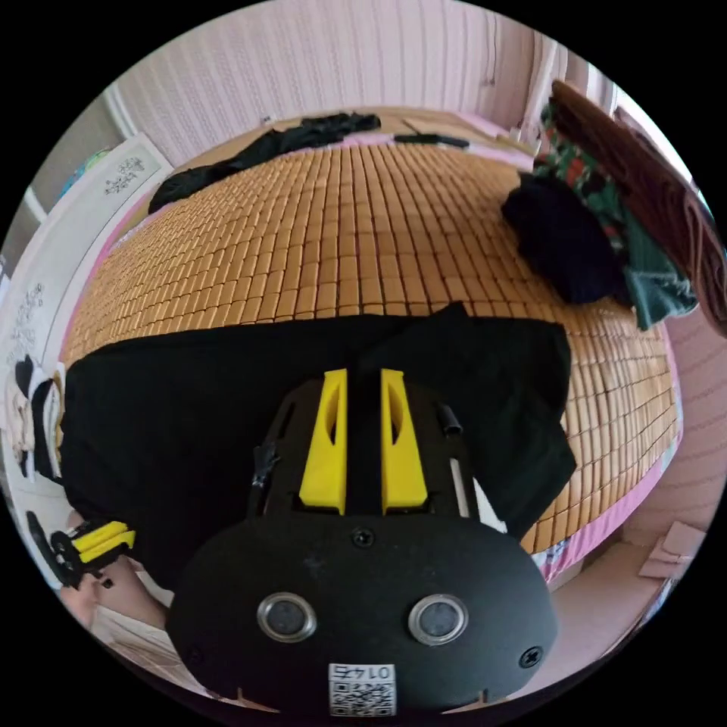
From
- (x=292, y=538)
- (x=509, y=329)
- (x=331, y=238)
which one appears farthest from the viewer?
(x=331, y=238)

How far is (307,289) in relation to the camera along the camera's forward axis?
0.821 ft

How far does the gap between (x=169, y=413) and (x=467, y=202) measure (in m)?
0.58

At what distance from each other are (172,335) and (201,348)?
83mm

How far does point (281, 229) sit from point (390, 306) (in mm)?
241

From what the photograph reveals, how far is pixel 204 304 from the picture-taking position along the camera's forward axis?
26.9 centimetres

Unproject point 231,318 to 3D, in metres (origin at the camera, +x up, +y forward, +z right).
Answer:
(0.071, 0.253, -0.173)

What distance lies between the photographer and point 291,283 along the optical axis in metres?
0.26

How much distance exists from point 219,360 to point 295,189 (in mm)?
384

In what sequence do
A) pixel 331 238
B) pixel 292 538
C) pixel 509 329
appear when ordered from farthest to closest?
pixel 331 238
pixel 509 329
pixel 292 538

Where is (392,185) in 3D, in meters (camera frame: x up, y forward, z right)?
(0.353, 0.313, 0.062)

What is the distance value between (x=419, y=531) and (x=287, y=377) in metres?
0.19

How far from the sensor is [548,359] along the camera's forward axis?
0.19 metres

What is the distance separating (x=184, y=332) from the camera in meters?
0.24

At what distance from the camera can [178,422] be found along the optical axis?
0.20m

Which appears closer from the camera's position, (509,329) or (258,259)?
(509,329)

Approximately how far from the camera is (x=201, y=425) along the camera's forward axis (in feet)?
0.66

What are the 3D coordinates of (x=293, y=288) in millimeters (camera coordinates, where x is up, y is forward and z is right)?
(106, 254, -85)

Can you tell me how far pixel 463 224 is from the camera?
0.27m

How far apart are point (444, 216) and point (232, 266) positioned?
1.148ft

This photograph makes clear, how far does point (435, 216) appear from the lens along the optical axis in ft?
0.90

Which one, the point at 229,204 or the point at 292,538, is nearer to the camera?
the point at 292,538
